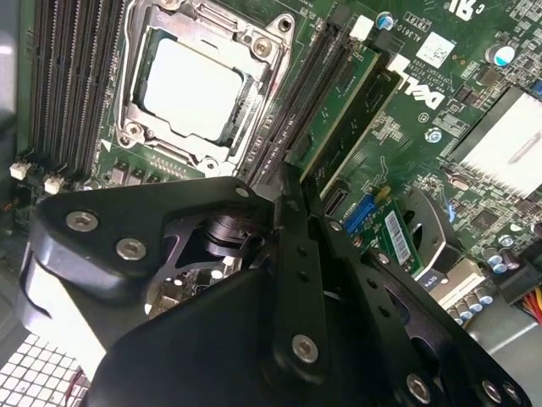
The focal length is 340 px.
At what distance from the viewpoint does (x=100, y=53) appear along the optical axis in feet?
0.55

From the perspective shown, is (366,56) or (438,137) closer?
(366,56)

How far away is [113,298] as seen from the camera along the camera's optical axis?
70mm

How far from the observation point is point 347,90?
0.503 ft

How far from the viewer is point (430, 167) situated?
0.603ft

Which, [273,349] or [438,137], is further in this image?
[438,137]

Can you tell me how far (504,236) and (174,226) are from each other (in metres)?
0.20

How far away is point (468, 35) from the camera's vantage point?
148 millimetres

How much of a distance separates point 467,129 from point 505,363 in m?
0.15

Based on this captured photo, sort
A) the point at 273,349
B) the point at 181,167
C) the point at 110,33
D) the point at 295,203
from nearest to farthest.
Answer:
the point at 273,349, the point at 295,203, the point at 110,33, the point at 181,167

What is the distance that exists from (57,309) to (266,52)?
133mm

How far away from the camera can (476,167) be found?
167 mm

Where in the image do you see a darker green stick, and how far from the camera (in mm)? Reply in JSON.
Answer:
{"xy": [373, 114], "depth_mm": 142}

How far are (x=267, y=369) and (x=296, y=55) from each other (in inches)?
5.50

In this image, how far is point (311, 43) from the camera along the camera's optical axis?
0.511 ft

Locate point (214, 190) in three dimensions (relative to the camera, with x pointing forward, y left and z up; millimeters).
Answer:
(115, 19, 4)

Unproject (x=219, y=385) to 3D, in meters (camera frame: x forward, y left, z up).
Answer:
(0.059, 0.009, -0.033)

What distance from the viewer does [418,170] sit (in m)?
0.19
